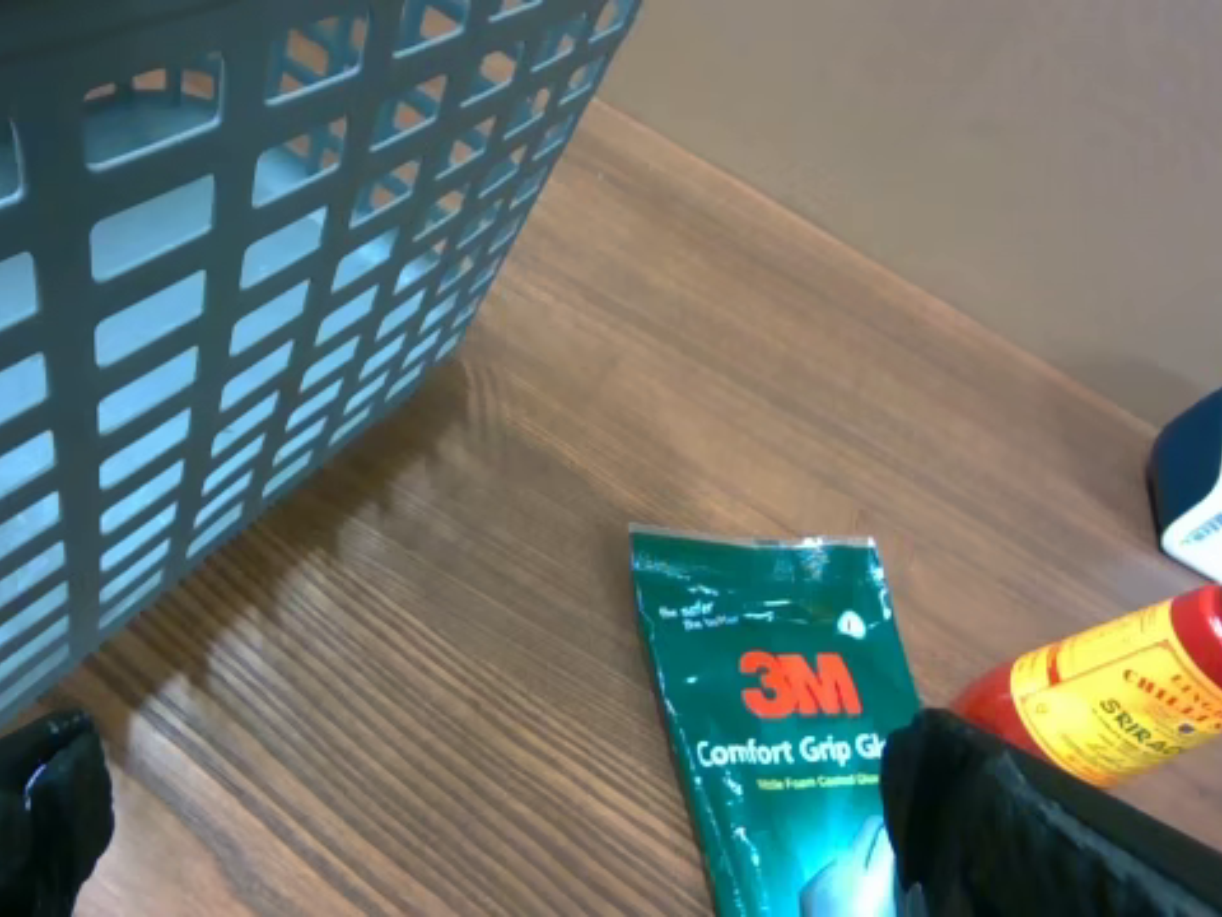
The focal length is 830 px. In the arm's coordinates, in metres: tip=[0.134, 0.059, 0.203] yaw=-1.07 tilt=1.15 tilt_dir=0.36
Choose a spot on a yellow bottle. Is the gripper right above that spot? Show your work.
Yellow bottle: pixel (1134, 694)
Spot straight below the gripper: below the image
Error right in the image: about 0.297 m
Error up in the image: about 0.097 m
Image right, in the arm's axes = (cos(yaw), sin(yaw)) = (cos(-1.07), sin(-1.07)) = (0.480, -0.877)
Image up, in the arm's axes = (-sin(yaw), cos(yaw)) = (0.877, 0.480)
Move = error right * image right + error up * image up = 0.297 * (0.480, -0.877) + 0.097 * (0.877, 0.480) = (0.228, -0.214) m
Target = tip + move = (0.134, 0.059) + (0.228, -0.214) = (0.362, -0.155) m
Length of the move = sqrt(0.228^2 + (-0.214)^2) = 0.313 m
Lined up (within 0.02 m)? 0.313 >= 0.02, so no
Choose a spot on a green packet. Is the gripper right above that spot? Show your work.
Green packet: pixel (782, 739)
Spot straight below the gripper: below the image
Error right in the image: about 0.186 m
Error up in the image: about 0.093 m
Image right, in the arm's axes = (cos(yaw), sin(yaw)) = (cos(-1.07), sin(-1.07)) = (0.480, -0.877)
Image up, in the arm's axes = (-sin(yaw), cos(yaw)) = (0.877, 0.480)
Move = error right * image right + error up * image up = 0.186 * (0.480, -0.877) + 0.093 * (0.877, 0.480) = (0.171, -0.118) m
Target = tip + move = (0.134, 0.059) + (0.171, -0.118) = (0.305, -0.059) m
Length of the move = sqrt(0.171^2 + (-0.118)^2) = 0.208 m
Lined up (within 0.02 m)? 0.208 >= 0.02, so no
